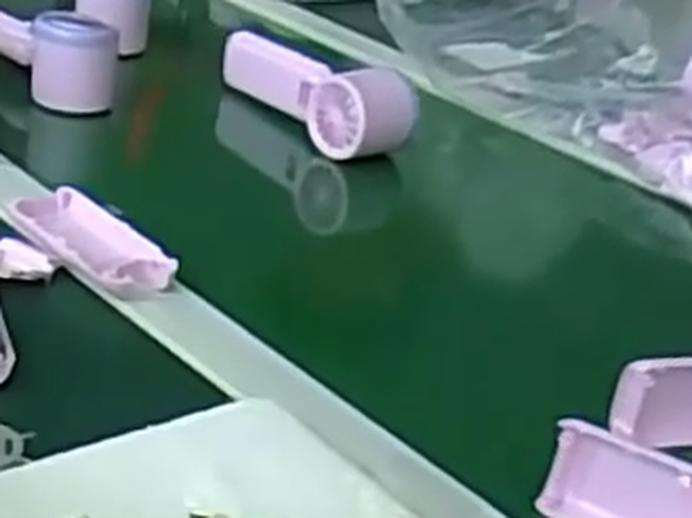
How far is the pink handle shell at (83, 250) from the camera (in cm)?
61.8
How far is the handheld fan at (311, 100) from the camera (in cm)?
85.5
